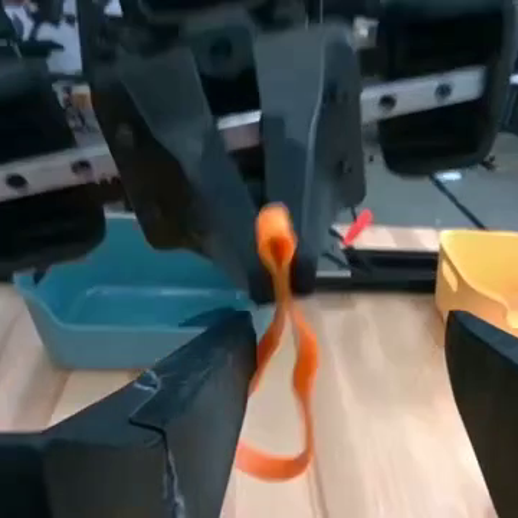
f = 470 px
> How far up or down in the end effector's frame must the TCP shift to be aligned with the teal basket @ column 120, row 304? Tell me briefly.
Go 15 cm down.
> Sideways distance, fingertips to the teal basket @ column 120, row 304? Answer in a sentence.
The lateral offset of the teal basket from the gripper fingertips is 20 cm to the left.
